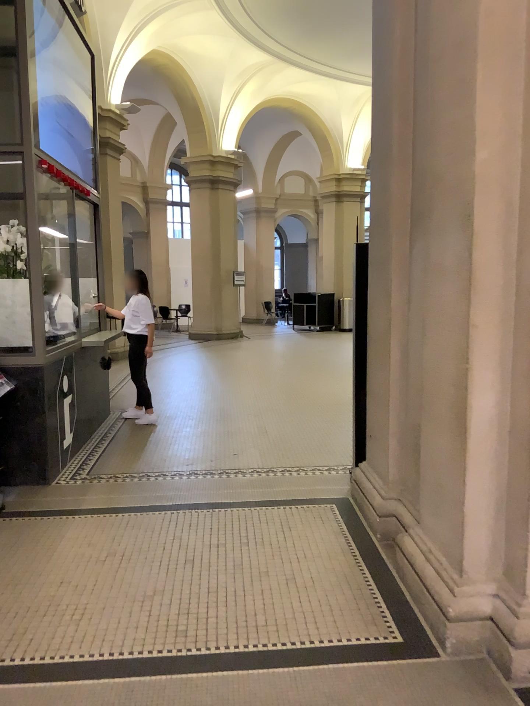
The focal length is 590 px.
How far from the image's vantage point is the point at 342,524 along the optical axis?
12.2ft

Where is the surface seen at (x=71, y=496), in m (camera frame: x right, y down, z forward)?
(-1.37, 1.03, 4.14)

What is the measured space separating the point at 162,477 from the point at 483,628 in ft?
9.06

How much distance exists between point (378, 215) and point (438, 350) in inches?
52.3

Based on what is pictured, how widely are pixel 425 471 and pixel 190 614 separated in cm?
128

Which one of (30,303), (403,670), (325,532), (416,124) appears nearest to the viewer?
(403,670)

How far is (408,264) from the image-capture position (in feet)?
11.0

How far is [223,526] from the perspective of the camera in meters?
3.67

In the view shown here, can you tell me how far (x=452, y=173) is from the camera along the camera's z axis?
2.43m

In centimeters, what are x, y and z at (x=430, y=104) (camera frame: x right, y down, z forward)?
(83, -125, 297)

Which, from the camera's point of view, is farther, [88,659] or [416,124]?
[416,124]

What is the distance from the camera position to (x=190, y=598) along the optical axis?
111 inches

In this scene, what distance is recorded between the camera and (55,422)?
455 cm

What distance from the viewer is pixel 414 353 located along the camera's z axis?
3.29 m

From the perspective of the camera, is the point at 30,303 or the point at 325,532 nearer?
the point at 325,532

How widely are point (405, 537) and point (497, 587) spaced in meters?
0.59

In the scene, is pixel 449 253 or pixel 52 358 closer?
pixel 449 253

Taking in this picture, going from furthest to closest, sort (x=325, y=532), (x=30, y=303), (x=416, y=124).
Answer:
(x=30, y=303) → (x=325, y=532) → (x=416, y=124)

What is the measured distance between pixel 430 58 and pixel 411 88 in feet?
0.83

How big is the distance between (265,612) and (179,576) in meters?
0.56

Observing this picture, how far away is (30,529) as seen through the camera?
3631mm

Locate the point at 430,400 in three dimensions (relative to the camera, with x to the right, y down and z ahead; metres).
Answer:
(0.76, 0.23, 2.70)

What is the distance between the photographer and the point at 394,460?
11.8ft
